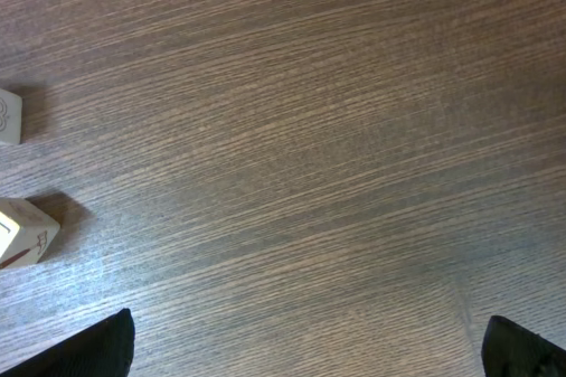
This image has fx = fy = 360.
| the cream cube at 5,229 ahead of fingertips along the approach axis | 8.9 centimeters. |
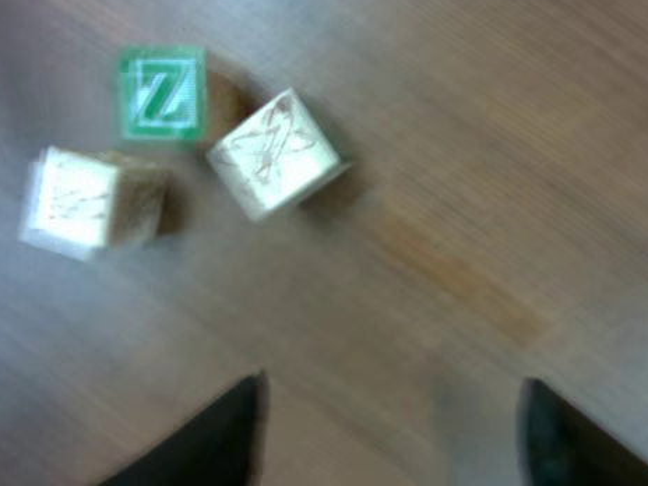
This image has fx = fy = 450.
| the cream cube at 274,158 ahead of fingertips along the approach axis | 7.4 centimeters. |
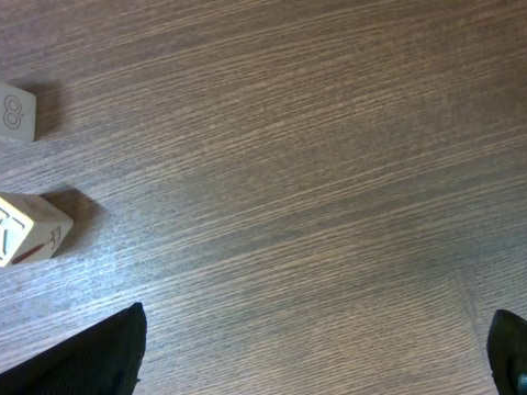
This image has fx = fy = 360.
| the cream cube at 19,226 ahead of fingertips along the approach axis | 8.9 centimeters. |
